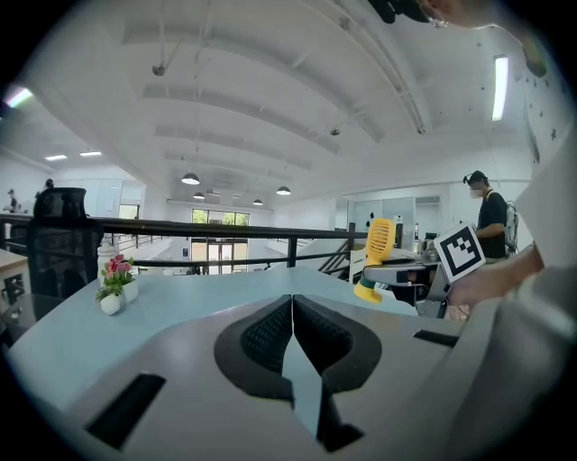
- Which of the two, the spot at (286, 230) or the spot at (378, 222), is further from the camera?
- The spot at (286, 230)
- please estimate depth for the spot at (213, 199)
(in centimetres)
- ~564 cm
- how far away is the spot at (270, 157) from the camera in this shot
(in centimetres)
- ~423 cm
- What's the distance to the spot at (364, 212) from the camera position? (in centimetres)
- ~503 cm
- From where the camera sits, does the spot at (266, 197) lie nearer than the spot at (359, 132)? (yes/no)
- No
